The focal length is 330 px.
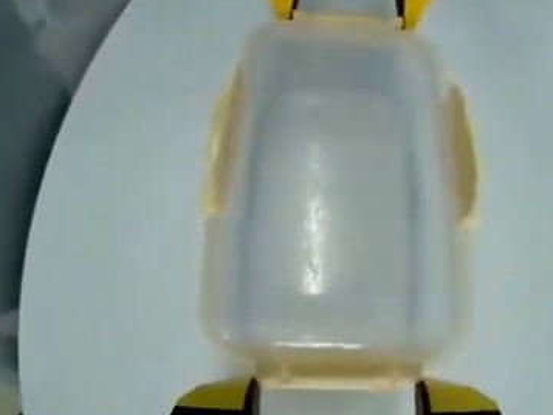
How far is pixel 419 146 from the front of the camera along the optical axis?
20.6 centimetres

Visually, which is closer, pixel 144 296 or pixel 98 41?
pixel 144 296

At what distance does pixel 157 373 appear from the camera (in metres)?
0.174

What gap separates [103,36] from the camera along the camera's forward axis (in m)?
0.297

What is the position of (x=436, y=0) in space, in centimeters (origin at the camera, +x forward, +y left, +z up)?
(26.2, -15.2, 22.2)

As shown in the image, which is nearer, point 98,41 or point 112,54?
point 112,54

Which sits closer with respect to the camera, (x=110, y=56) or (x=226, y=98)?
(x=226, y=98)

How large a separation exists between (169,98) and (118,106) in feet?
0.160

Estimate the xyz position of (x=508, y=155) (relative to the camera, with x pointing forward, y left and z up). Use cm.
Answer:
(19.9, -17.1, 4.4)

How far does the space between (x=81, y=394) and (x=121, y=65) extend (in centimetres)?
26.8

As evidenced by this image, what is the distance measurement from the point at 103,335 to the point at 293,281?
0.439ft

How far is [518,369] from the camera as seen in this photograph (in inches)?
5.93

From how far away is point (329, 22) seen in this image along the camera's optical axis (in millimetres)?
163

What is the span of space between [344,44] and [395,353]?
233mm

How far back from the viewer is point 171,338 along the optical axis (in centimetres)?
18.1

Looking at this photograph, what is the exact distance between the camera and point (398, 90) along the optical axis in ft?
0.730

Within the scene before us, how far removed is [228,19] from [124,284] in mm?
235

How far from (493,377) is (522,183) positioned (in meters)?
0.142

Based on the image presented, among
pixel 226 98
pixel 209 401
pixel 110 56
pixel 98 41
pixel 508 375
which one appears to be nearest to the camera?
pixel 209 401

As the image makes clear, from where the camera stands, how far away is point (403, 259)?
0.183 m

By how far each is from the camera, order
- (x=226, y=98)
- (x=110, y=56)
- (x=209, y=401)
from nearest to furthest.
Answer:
(x=209, y=401) → (x=226, y=98) → (x=110, y=56)

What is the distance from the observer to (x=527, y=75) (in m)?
0.225

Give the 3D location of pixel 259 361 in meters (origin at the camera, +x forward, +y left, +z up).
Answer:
(0.172, 0.012, -0.087)
